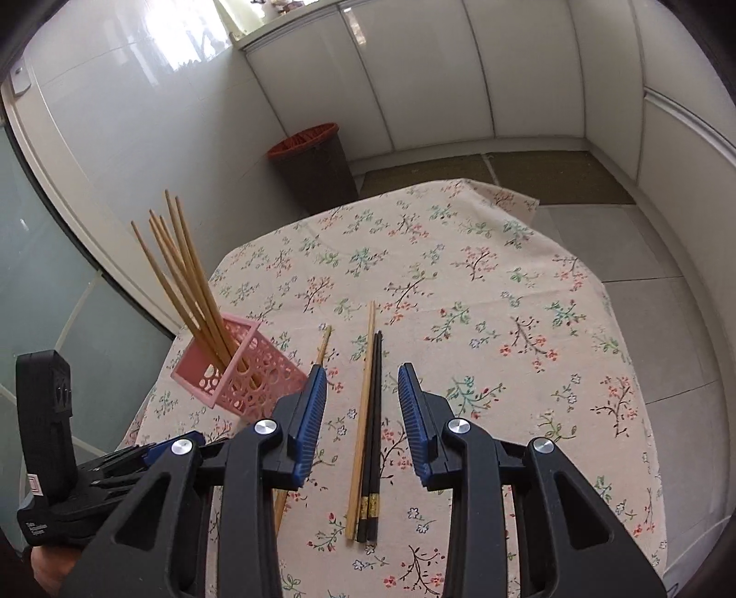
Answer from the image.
**Question:** Figure out the depth difference between the spot at pixel 384,308 and the closer spot at pixel 387,481
Options: 7 cm | 4 cm | 11 cm
**Answer:** 11 cm

**Question:** I'd like to know which is nearer the camera: the spot at pixel 379,251 or the spot at pixel 413,540.
Options: the spot at pixel 413,540 | the spot at pixel 379,251
**Answer:** the spot at pixel 413,540

**Question:** please estimate depth for the spot at pixel 296,244
Options: 93 cm | 44 cm | 20 cm
**Answer:** 44 cm

**Question:** Can you measure the spot at pixel 413,540 to the spot at pixel 384,308?
Options: 36 cm | 23 cm
**Answer:** 23 cm

**Question:** Which one is less deep in the scene, the spot at pixel 346,96 or the spot at pixel 505,361?
Options: the spot at pixel 346,96 | the spot at pixel 505,361
**Answer:** the spot at pixel 505,361

**Question:** In the actual world, the spot at pixel 296,244 is how far from the spot at pixel 379,251?
Options: 15 cm | 2 cm | 3 cm | 7 cm
**Answer:** 15 cm

